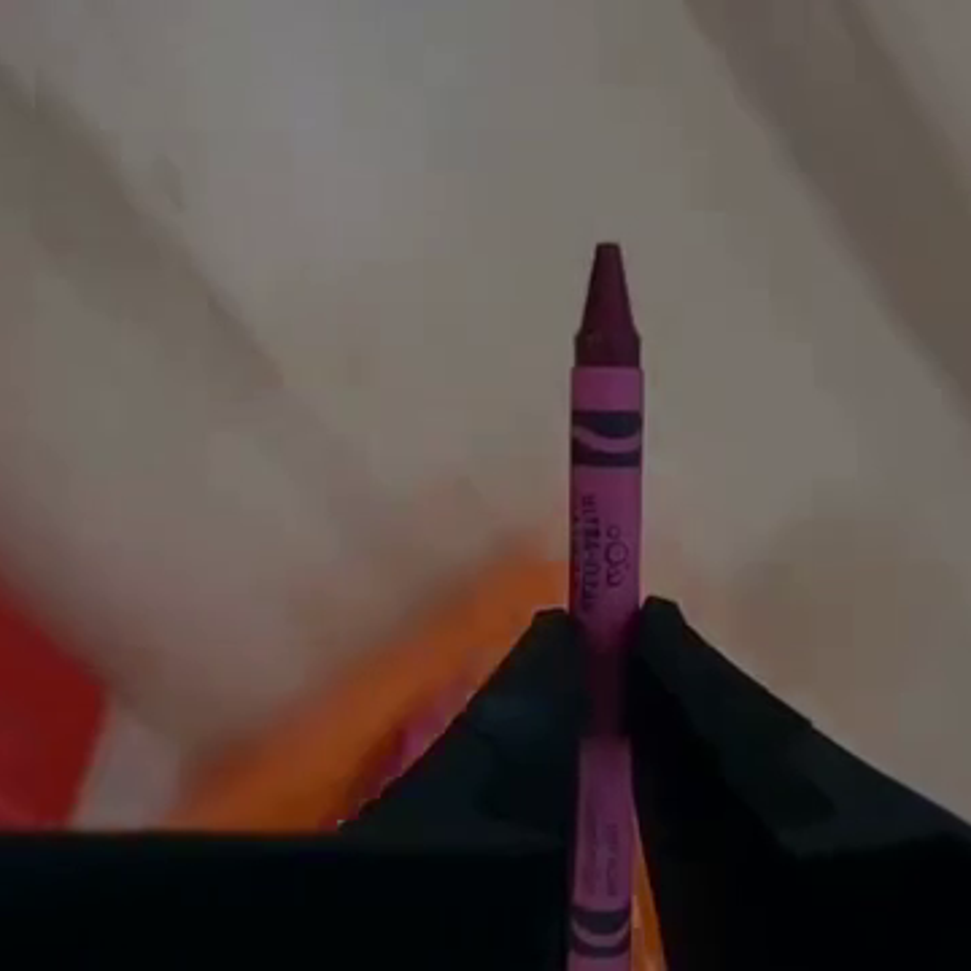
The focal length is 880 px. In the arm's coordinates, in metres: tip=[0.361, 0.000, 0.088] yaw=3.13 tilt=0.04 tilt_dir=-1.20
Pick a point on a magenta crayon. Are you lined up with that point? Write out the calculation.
Magenta crayon: pixel (605, 473)
Spot straight below the gripper: (574, 441)
Error right in the picture ≈ -0.001 m
Error up in the picture ≈ 0.024 m, ignoring height (the point only appears below the landing spot because of the viewpoint)
Picture right, in the arm's axes = (cos(yaw), sin(yaw)) = (cos(3.13), sin(3.13)) = (-1.000, 0.012)
Picture up, in the arm's axes = (-sin(yaw), cos(yaw)) = (-0.012, -1.000)
Move = error right × picture right + error up × picture up = -0.001 × (-1.000, 0.012) + 0.024 × (-0.012, -1.000) = (0.001, -0.024) m
New position = tip + move = (0.361, 0.000) + (0.001, -0.024) = (0.362, -0.024) m
Length of the move = √(0.001² + (-0.024)²) = 0.024 m
Lined up (within 0.02 m)? 0.024 ≥ 0.02, so no
